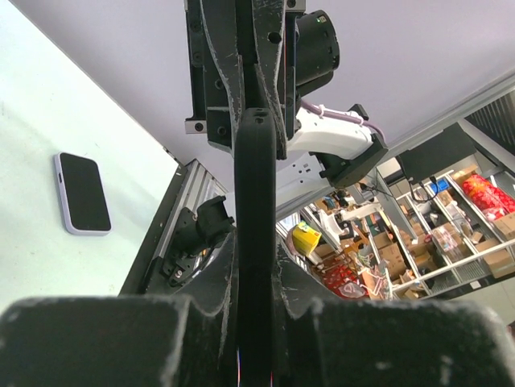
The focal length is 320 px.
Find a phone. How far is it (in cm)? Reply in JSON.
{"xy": [83, 199], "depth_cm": 52.3}
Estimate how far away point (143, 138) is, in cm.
77.4
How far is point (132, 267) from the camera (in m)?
0.552
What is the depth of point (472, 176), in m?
4.336
